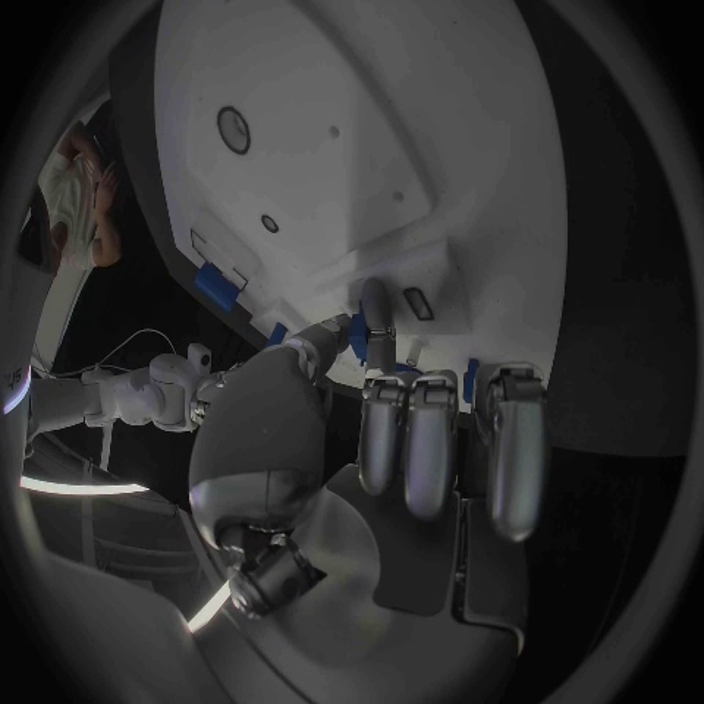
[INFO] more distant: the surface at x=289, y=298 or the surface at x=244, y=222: surface at x=289, y=298
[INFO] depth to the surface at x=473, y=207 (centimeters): 6.2
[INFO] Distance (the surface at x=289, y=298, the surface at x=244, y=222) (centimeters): 9.2
